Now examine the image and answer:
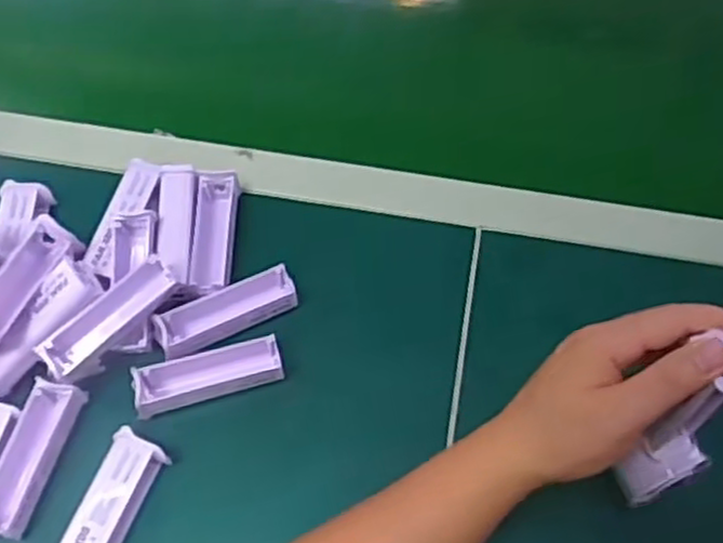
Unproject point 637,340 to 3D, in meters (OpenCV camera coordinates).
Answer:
(0.146, 0.036, 0.423)

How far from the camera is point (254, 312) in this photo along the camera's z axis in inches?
22.68

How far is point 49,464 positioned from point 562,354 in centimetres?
33.4

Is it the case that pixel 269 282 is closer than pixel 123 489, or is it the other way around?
pixel 123 489

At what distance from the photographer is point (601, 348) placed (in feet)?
1.376

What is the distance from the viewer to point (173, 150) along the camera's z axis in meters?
0.687

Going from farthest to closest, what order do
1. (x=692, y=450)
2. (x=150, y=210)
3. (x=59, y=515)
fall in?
(x=150, y=210), (x=59, y=515), (x=692, y=450)

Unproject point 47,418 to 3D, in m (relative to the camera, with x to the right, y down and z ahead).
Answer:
(-0.205, 0.096, 0.532)

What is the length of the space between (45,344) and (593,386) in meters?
0.343

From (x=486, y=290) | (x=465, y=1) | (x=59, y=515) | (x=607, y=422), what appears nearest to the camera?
(x=607, y=422)

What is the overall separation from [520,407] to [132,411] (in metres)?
0.268

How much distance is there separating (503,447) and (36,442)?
0.303 metres

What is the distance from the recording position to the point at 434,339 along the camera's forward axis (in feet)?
1.912

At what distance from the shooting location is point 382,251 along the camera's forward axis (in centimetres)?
62.3

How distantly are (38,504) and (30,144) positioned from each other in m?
0.331

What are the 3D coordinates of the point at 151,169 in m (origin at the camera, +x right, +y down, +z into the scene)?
(-0.159, -0.078, 0.617)

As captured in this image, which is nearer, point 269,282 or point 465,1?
point 269,282

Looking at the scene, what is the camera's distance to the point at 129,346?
548mm

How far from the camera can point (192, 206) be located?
604 millimetres

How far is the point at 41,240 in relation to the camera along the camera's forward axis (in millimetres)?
573

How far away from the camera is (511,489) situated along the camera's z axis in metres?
0.432

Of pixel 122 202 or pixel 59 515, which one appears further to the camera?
pixel 122 202

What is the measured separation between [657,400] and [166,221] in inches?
14.23
